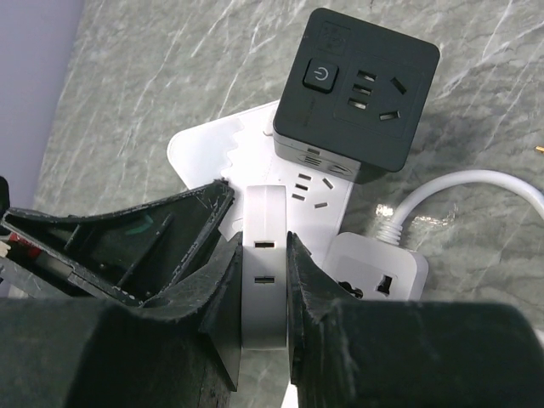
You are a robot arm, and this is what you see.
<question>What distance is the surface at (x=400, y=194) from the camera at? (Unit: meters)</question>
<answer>Maybe 0.208 m.</answer>
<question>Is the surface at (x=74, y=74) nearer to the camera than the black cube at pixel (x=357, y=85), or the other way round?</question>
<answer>The closer one is the black cube at pixel (x=357, y=85).</answer>
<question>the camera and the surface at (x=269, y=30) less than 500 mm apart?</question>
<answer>Yes</answer>
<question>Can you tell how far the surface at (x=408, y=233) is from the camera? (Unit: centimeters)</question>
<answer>20.1 cm from the camera.</answer>
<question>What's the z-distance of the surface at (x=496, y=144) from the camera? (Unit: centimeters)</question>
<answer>18.3 cm from the camera.</answer>
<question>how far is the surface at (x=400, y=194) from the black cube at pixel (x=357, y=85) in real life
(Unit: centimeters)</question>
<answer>Roughly 9.1 cm.</answer>
